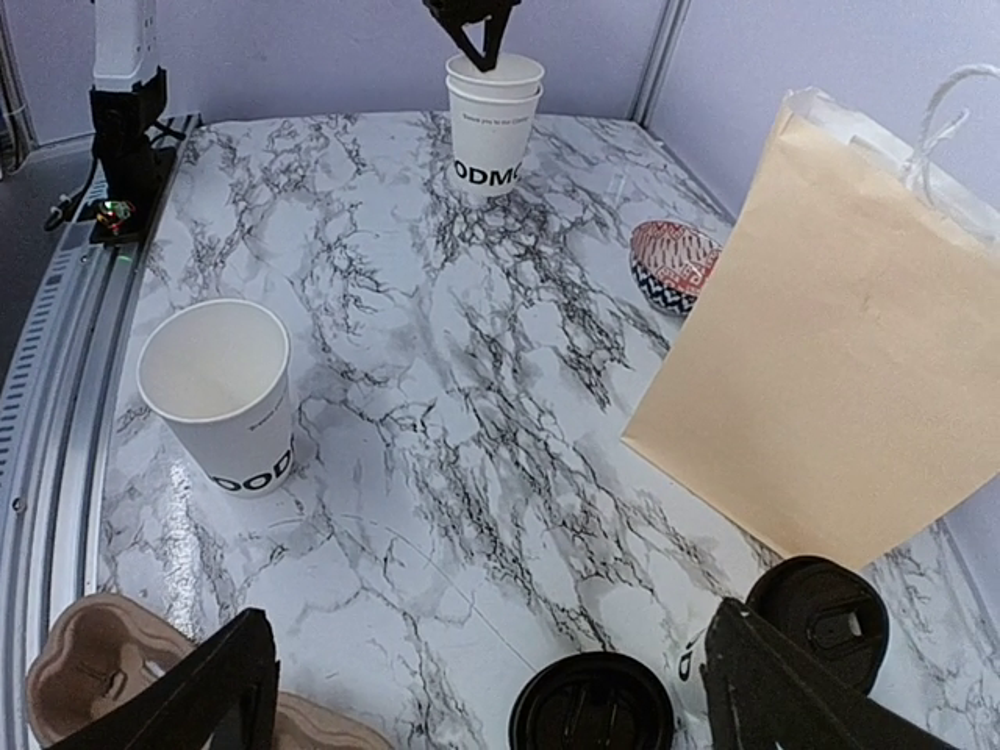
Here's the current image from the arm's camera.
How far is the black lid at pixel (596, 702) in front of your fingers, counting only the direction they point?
In the pointing direction, the distance still to close between the jaws and the black lid at pixel (596, 702) is 0.092 m.
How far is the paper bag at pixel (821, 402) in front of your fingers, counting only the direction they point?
In the pointing direction, the distance still to close between the jaws and the paper bag is 0.169 m.
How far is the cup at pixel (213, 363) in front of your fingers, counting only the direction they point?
In the pointing direction, the distance still to close between the jaws and the cup at pixel (213, 363) is 0.208 m.
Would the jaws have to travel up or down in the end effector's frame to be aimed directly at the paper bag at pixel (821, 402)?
For pointing at the paper bag at pixel (821, 402), the required vertical shift in gripper coordinates is down.
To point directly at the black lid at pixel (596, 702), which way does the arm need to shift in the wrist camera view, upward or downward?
For the jaws to point directly at the black lid at pixel (596, 702), the camera frame direction is down.
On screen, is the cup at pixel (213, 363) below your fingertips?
No.
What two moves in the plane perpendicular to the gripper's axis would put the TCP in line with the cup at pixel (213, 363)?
Aligning the claw with the cup at pixel (213, 363) in the end effector's frame takes 0.165 m to the left and 0.038 m down.
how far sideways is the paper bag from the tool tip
The lateral shift required before the jaws line up with the paper bag is 0.189 m to the right.
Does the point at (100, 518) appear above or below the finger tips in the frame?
In the frame, the point at (100, 518) is above the finger tips.
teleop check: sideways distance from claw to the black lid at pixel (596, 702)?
The side offset from the fingertips to the black lid at pixel (596, 702) works out to 0.061 m to the right.
